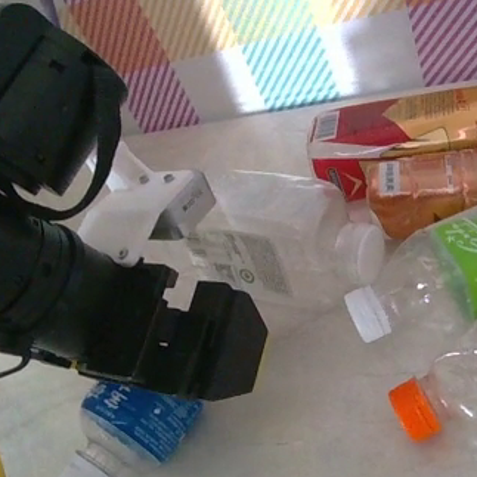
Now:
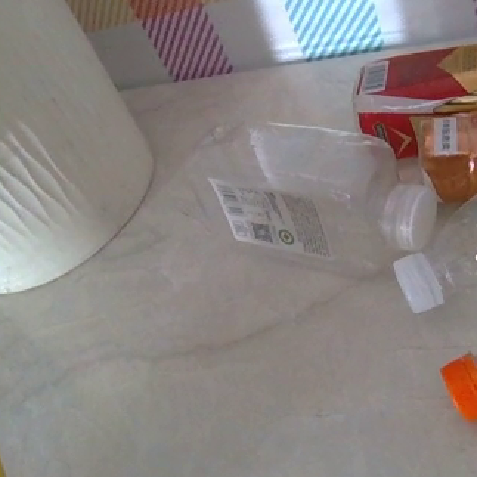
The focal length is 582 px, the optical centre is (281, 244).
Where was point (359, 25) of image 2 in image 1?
[315, 79]
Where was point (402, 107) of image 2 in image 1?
[351, 153]
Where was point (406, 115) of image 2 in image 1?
[356, 160]
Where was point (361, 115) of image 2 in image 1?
[315, 161]
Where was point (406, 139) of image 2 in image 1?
[357, 182]
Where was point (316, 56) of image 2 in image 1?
[277, 107]
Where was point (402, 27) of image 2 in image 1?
[355, 79]
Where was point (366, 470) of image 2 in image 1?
out of view
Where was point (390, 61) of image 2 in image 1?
[340, 111]
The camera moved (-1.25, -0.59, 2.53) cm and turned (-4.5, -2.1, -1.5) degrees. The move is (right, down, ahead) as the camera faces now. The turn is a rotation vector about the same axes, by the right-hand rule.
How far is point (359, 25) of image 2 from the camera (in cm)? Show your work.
Same point in image 1: (315, 79)
Lens distortion: small
With the camera's turn undone = (315, 79) rotated by (4.5, 2.1, 1.5) degrees = (343, 29)
Shift in x = 343 - 359 = -16 px
Pixels from centre = 343 - 281 = 62 px
Depth = (focal length * move right - pixels from centre * move ahead) / shift = (582 * (-1.25) - 62 * 2.53) / (-16) = (-727.5 - 156.86) / (-16) = -884.36 / (-16) = 55.3 cm
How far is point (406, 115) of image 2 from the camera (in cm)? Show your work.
Same point in image 1: (356, 160)
Lens distortion: small
With the camera's turn undone = (356, 160) rotated by (4.5, 2.1, 1.5) degrees = (382, 114)
Shift in x = 382 - 406 = -24 px
Pixels from centre = 382 - 281 = 101 px
Depth = (focal length * move right - pixels from centre * move ahead) / shift = (582 * (-1.25) - 101 * 2.53) / (-24) = (-727.5 - 255.53) / (-24) = -983.03 / (-24) = 41.0 cm
